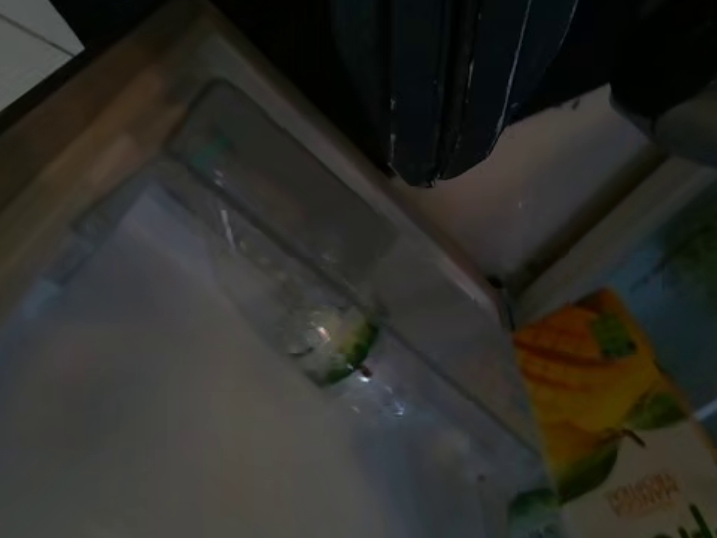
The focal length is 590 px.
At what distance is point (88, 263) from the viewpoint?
284 mm

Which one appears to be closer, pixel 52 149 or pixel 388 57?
pixel 388 57

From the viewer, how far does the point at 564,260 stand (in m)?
0.721

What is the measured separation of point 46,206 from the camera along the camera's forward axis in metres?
0.264

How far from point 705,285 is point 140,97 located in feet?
1.812

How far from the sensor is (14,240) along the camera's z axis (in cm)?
24.6

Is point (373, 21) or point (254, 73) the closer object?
point (373, 21)

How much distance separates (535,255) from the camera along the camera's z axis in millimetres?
750

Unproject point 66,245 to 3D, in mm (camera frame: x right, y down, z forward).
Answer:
(-133, -11, 269)

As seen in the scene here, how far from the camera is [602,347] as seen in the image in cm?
34.2

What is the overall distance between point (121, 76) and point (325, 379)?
0.211 m

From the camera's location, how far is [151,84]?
0.353 m

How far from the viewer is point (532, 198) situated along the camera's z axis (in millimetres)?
693

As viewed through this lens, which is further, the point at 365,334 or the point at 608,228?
the point at 608,228

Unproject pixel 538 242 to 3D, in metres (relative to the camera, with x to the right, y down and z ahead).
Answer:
(0.231, -0.035, 0.736)

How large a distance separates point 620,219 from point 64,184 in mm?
602

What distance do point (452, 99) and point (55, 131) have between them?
0.262m

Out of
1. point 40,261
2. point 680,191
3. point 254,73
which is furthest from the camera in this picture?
point 680,191

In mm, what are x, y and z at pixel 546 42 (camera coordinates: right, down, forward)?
(25, -30, 74)

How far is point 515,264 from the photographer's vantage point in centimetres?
75.9

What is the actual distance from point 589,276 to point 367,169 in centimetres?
30.4

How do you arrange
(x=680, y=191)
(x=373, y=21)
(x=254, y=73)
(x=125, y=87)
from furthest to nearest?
1. (x=680, y=191)
2. (x=254, y=73)
3. (x=125, y=87)
4. (x=373, y=21)
